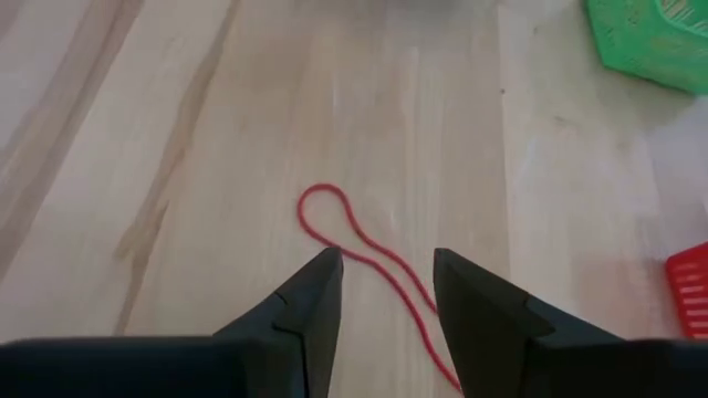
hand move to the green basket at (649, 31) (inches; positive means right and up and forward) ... (8.2, 3.2, 7.9)
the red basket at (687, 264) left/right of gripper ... right
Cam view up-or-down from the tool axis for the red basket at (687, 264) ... down
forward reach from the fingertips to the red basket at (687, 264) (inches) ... 4.2
